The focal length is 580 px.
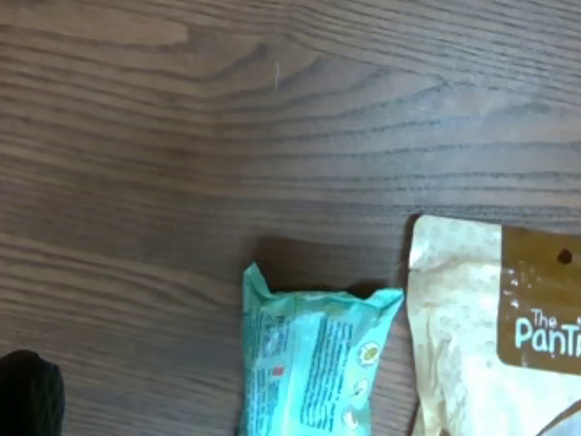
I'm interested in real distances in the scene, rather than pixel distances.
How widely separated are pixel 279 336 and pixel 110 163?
0.401 ft

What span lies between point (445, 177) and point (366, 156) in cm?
4.2

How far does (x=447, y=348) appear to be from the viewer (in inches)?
10.55

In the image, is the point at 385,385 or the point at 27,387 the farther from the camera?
the point at 385,385

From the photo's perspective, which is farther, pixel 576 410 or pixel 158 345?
pixel 158 345

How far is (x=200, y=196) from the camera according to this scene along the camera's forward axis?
11.67 inches

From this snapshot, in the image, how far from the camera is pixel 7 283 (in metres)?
0.306

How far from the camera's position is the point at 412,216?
0.293 m

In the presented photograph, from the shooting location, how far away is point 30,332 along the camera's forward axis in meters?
0.309

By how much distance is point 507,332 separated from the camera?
267mm

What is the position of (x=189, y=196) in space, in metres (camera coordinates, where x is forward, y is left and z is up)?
(0.297, 0.051, 0.011)

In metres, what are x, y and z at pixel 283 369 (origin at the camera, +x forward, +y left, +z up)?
(0.276, 0.003, -0.071)

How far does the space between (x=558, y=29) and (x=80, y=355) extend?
0.298 m

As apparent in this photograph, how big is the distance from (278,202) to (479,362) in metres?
0.124

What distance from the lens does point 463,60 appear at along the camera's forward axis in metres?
0.282

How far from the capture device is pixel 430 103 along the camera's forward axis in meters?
0.285

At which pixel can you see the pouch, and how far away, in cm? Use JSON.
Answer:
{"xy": [557, 359], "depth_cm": 26.7}
